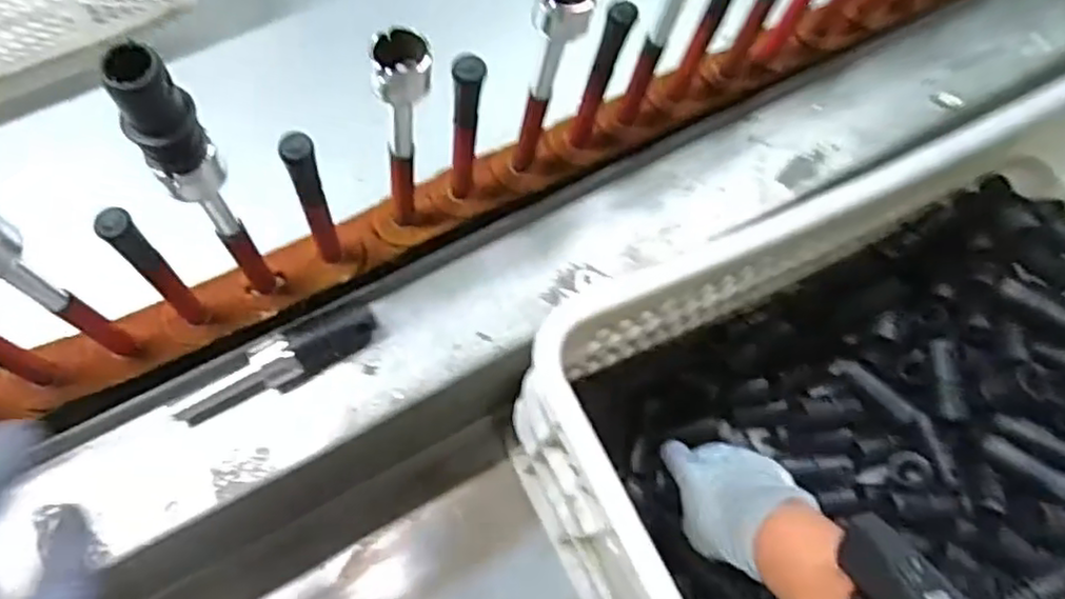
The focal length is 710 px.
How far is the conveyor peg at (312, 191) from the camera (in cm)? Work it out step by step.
Opposite edges: (290, 131), (334, 263)
Physical span ≈ 8.7 cm
Span in pixels = √((334 - 290)² + (263 - 131)²) = 139 px
Depth = focal length × physical span / span in pixels = 710 × 8.7 / 139 = 44.4 cm
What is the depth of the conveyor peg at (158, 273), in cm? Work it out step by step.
Opposite edges: (100, 211), (209, 320)
Physical span ≈ 9.4 cm
Span in pixels = √((209 - 100)² + (320 - 211)²) = 154 px
Depth = focal length × physical span / span in pixels = 710 × 9.4 / 154 = 43.3 cm
